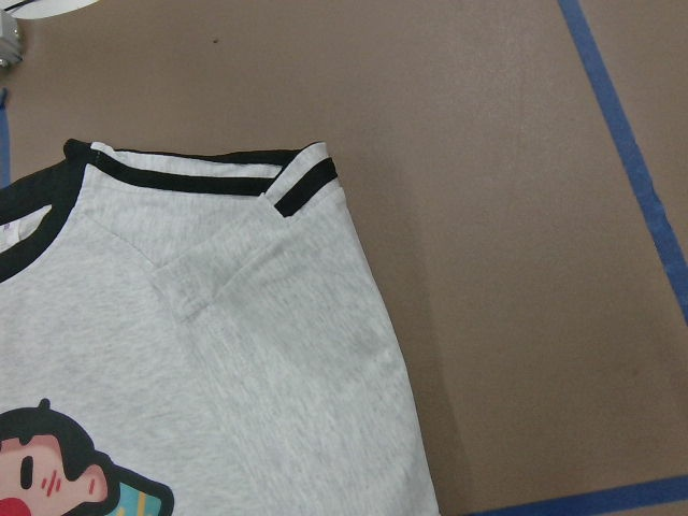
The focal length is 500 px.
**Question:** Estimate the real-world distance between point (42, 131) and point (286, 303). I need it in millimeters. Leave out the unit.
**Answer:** 248

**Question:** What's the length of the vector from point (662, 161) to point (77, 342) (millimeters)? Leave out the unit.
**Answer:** 358

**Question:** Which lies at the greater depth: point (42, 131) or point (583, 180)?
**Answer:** point (42, 131)

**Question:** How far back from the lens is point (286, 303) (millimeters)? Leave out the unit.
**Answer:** 275

